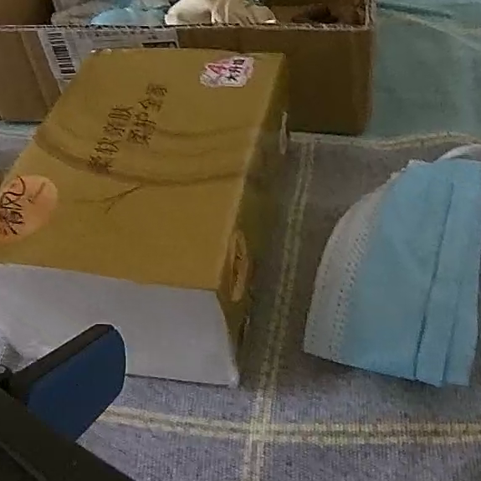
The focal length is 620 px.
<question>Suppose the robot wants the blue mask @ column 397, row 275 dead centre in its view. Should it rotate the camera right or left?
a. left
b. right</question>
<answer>b.</answer>
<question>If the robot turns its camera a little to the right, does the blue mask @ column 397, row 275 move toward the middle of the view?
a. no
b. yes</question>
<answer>b.</answer>
